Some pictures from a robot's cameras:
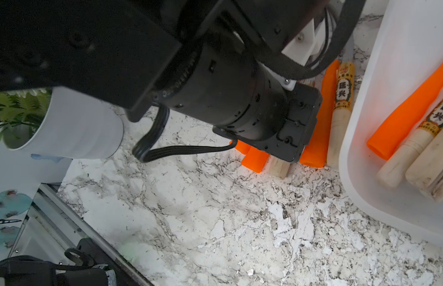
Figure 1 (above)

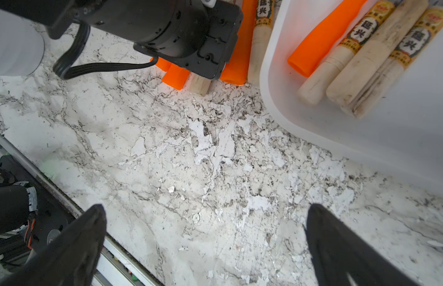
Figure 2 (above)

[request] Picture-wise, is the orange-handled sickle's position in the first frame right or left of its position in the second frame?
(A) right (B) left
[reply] A
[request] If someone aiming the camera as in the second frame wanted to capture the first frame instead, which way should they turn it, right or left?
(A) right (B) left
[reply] B
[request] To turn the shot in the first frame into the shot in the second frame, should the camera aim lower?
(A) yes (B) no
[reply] A
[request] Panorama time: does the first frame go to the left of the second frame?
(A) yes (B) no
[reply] A
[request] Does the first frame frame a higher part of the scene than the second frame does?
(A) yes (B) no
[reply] A
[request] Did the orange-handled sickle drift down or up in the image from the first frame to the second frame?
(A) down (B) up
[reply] B
